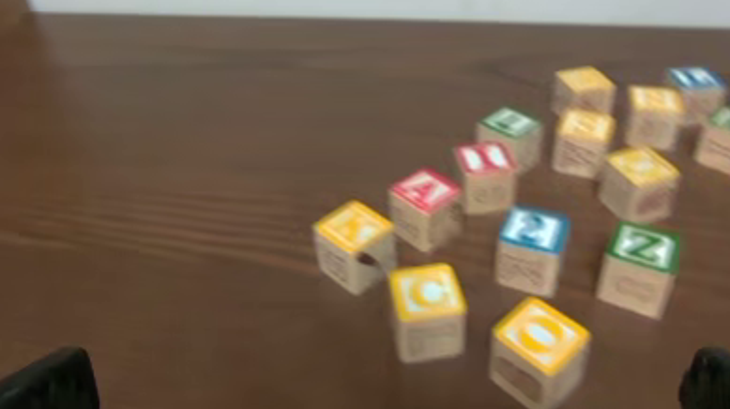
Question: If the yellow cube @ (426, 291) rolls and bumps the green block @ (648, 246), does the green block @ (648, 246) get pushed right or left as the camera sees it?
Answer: right

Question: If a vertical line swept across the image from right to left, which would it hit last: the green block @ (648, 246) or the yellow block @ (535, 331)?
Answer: the yellow block

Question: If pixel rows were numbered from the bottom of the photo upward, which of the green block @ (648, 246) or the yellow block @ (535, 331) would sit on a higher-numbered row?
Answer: the green block

